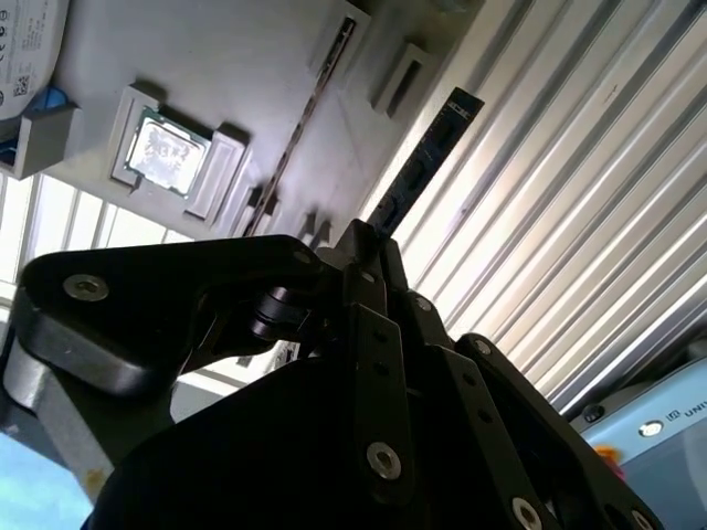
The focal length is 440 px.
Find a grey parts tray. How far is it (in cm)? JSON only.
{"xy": [222, 56], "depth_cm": 21.9}
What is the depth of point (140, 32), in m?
0.212
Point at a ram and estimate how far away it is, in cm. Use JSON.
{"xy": [425, 166], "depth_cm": 13.6}
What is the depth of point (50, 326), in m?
0.066
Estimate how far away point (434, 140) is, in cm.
13.3
